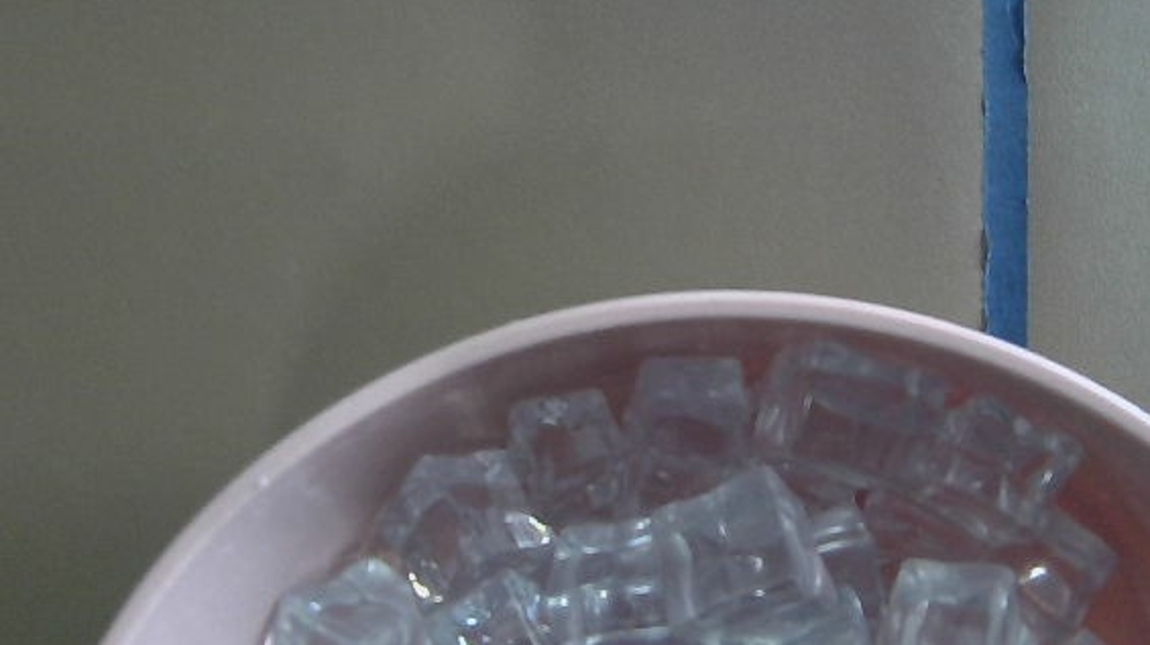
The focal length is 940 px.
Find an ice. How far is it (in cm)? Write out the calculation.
Pixel: (688, 405)
Endpoints: (678, 358), (702, 490)
Apparent size = sqrt((702 - 678)^2 + (490 - 358)^2) = 134 px
Actual size: about 2.5 cm
Distance = focal length * actual size / apparent size = 940 * 2.5 / 134 = 17.5 cm
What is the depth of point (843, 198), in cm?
22.4
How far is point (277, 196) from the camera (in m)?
0.229
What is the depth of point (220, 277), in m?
0.230
